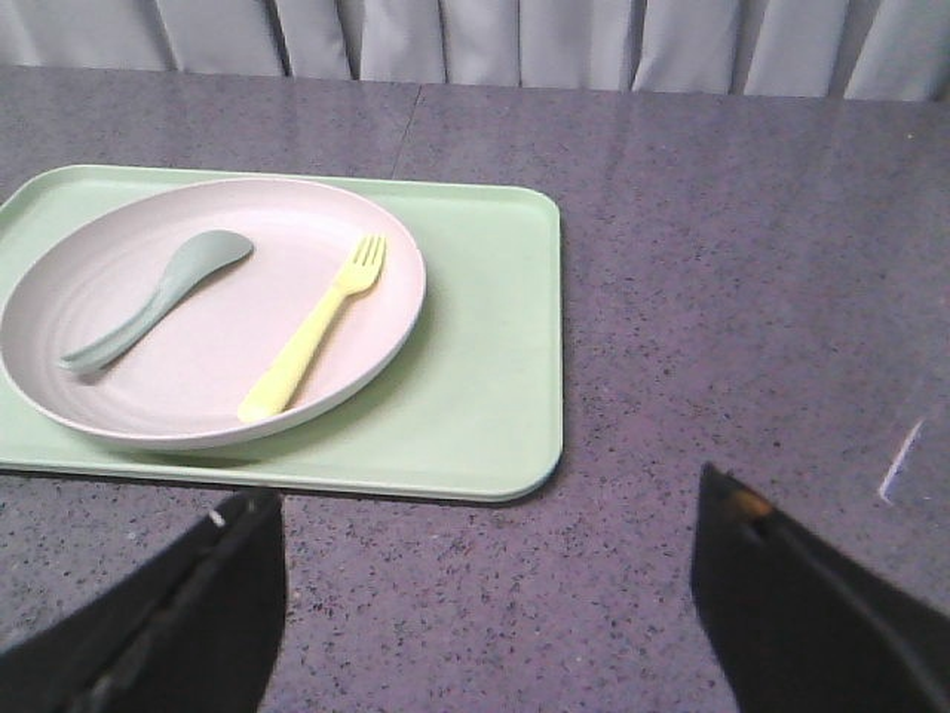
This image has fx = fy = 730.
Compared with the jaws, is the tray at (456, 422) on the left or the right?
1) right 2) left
2) left
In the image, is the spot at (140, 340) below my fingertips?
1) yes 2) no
2) no
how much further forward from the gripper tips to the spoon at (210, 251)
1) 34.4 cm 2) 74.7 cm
1) 34.4 cm
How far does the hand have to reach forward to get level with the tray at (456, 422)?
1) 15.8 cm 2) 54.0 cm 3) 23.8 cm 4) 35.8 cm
3) 23.8 cm
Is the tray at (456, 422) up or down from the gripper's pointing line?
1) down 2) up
1) down
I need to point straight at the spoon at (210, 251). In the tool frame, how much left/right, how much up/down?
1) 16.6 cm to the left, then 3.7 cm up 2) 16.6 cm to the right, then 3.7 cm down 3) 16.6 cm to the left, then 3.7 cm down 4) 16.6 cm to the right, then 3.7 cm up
3) 16.6 cm to the left, then 3.7 cm down
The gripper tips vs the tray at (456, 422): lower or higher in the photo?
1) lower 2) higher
1) lower
